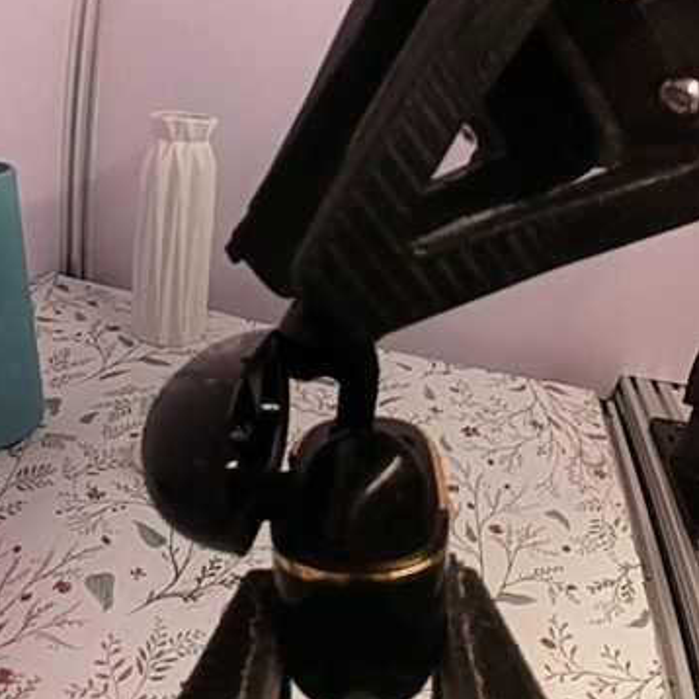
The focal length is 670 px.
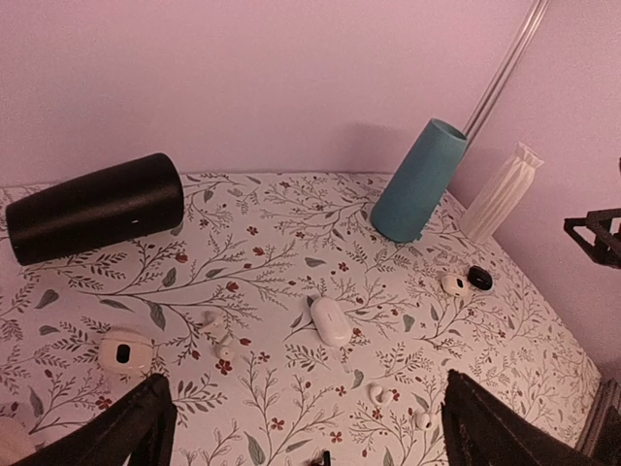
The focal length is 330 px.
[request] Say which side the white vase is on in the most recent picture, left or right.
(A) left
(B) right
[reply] (B) right
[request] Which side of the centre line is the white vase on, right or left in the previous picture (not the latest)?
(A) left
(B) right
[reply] (A) left
